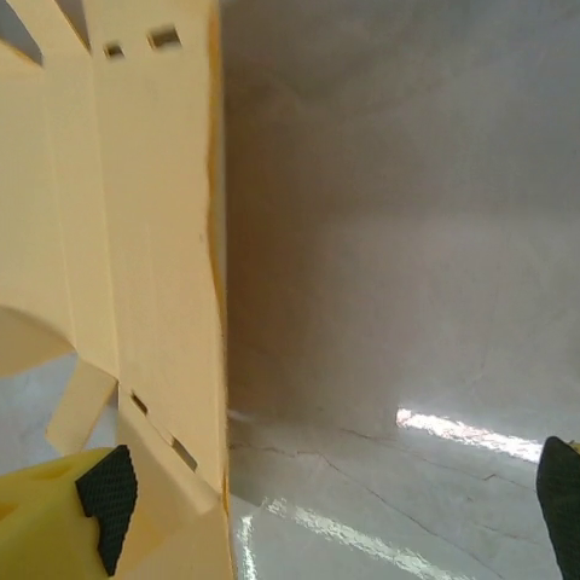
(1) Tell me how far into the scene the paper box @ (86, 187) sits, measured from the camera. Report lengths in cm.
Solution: 21.2
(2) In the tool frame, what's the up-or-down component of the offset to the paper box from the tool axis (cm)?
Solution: up: 2.1
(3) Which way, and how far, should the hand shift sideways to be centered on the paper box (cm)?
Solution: left: 11.2
